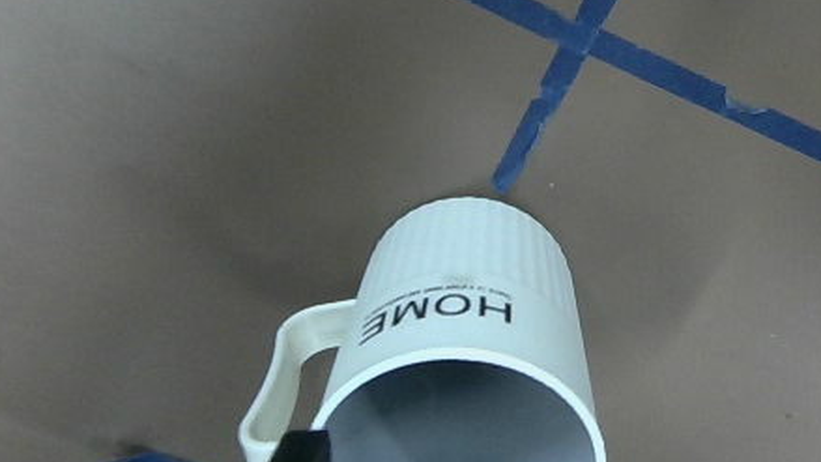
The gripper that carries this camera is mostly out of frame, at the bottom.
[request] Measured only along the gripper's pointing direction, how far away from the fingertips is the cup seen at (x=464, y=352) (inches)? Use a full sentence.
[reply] Along the tool axis, the cup seen at (x=464, y=352) sits beyond the tool tip by 2.7 inches.
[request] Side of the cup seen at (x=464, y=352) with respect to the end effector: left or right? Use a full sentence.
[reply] Measured against the claw, the cup seen at (x=464, y=352) lies left.
